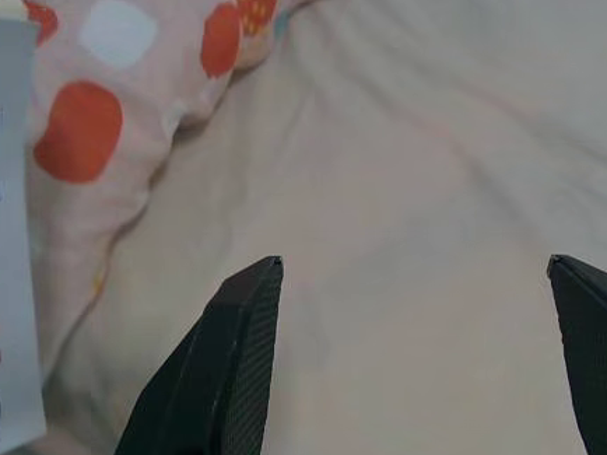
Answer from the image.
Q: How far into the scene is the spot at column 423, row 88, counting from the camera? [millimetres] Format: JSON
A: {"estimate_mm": 537}
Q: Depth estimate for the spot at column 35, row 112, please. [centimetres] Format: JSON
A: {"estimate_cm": 36.4}
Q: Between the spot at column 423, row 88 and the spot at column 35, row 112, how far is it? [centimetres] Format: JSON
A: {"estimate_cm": 33.5}
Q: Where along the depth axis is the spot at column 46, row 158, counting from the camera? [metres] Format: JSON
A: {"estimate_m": 0.360}
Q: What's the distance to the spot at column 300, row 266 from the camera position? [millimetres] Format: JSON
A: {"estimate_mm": 433}
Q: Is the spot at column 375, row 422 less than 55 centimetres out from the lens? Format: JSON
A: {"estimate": true}
